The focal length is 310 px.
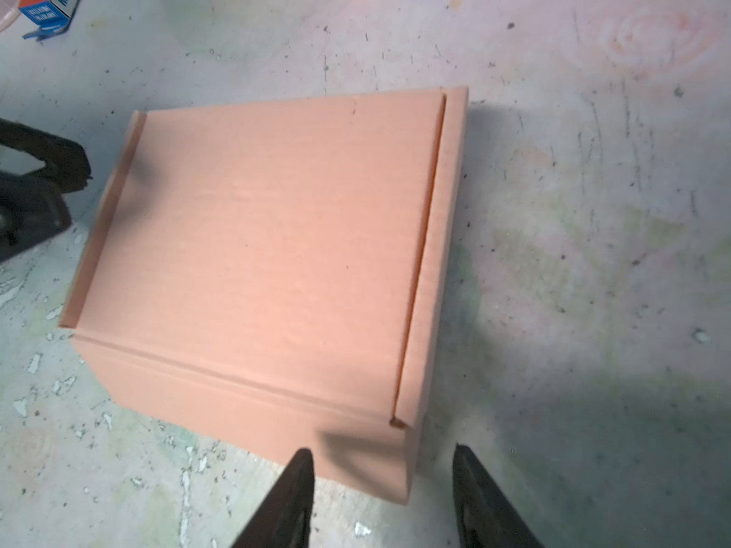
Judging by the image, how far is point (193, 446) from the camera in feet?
0.498

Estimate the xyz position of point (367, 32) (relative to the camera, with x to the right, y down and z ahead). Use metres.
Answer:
(0.001, -0.125, 0.177)

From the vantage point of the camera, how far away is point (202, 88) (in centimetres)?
21.1

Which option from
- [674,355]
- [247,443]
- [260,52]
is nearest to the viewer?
[674,355]

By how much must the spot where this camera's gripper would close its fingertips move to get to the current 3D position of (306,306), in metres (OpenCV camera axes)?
(-0.022, -0.044, 0.011)

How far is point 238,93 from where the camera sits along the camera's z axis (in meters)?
0.199

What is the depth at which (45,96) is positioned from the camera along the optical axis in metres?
0.274

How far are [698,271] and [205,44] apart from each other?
0.292m

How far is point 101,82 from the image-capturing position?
25.1 cm

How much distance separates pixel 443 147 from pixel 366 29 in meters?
0.119

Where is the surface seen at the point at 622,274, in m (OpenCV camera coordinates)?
(0.095, 0.000, 0.110)

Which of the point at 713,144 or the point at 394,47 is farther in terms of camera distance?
the point at 394,47

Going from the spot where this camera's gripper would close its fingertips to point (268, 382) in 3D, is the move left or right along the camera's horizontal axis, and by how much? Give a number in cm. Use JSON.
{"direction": "left", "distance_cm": 3.4}

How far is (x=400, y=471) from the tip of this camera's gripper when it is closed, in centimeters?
0.9

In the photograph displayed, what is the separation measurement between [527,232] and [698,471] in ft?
0.295

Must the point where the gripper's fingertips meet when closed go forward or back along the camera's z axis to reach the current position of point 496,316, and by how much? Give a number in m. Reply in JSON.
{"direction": "forward", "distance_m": 0.028}

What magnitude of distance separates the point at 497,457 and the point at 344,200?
0.102 metres

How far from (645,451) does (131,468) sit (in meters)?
0.227

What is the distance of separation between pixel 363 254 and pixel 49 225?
0.108m

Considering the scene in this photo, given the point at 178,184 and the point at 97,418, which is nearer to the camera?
the point at 178,184

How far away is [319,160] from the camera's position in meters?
0.116

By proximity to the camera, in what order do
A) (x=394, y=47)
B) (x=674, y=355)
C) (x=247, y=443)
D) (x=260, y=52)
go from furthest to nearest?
(x=260, y=52)
(x=394, y=47)
(x=247, y=443)
(x=674, y=355)

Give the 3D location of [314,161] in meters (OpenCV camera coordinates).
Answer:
(-0.019, -0.038, 0.117)

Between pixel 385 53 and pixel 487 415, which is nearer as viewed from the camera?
pixel 487 415

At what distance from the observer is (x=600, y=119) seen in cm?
12.6

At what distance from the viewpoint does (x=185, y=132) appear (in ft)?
0.472

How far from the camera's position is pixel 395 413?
0.275 ft
